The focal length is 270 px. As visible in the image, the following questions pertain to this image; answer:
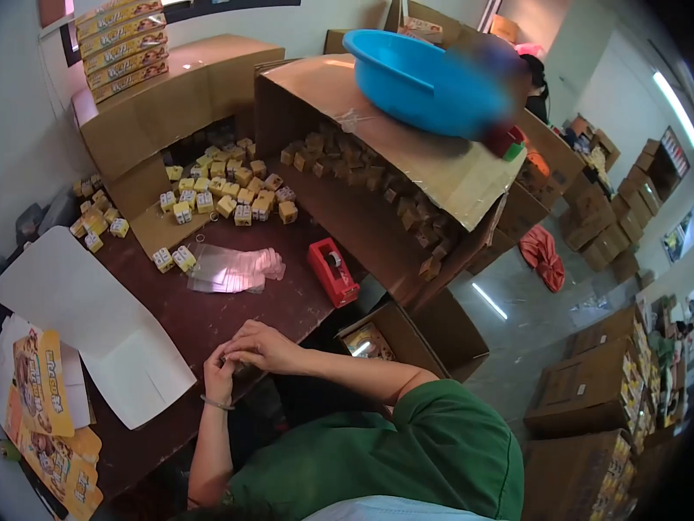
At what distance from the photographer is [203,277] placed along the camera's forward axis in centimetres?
56.5

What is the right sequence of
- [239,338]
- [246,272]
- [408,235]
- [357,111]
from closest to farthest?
[239,338]
[357,111]
[246,272]
[408,235]

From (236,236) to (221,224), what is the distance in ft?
0.206

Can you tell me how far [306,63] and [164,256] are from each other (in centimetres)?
60.9

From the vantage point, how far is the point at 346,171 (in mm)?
804

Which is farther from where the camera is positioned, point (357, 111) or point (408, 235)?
point (408, 235)

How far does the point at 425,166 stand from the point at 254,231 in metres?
0.454

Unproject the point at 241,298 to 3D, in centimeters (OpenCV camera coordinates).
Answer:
(-23.9, 8.8, 57.0)

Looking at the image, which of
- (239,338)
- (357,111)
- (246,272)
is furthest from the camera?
(246,272)

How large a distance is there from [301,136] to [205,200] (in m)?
0.381

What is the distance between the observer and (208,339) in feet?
1.644

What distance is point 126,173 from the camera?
1.564 feet

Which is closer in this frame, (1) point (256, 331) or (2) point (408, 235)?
(1) point (256, 331)

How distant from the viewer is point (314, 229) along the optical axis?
0.701m

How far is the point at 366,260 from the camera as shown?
2.226ft

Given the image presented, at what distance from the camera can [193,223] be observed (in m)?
0.624

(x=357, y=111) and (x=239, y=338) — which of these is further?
(x=357, y=111)

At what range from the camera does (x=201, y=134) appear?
0.750m

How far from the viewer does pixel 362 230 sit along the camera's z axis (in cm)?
72.1

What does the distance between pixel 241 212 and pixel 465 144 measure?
563 mm

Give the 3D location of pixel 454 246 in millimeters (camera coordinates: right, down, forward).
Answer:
(302, -38, 705)

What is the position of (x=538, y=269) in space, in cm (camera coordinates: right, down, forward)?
(142.8, 7.3, 160.3)

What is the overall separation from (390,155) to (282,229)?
36.9 centimetres
